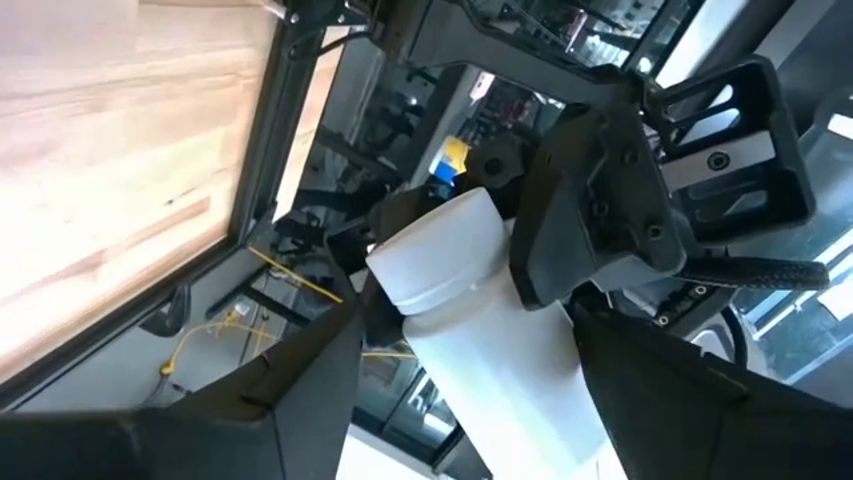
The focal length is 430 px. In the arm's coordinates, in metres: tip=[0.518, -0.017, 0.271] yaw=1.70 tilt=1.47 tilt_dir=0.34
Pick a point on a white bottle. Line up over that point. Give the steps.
White bottle: at (496, 351)
Going straight down, the gripper lands at: (396, 276)
Gap right in the picture ≈ -0.004 m
Gap up in the picture ≈ 0.011 m, after correcting for the viewing angle (in raw pixels, the point is below the landing spot)
Picture right, in the arm's axes = (cos(yaw), sin(yaw)) = (cos(1.70), sin(1.70)) = (-0.129, 0.992)
Picture up, in the arm's axes = (-sin(yaw), cos(yaw)) = (-0.992, -0.129)
Move = gap right · picture right + gap up · picture up = -0.004 · (-0.129, 0.992) + 0.011 · (-0.992, -0.129) = (-0.010, -0.005) m
Goal = tip + move = (0.518, -0.017) + (-0.010, -0.005) = (0.508, -0.022) m
Distance to move = √((-0.010)² + (-0.005)²) = 0.011 m
Lined up before the move (within 0.02 m)? 0.011 < 0.02, so yes
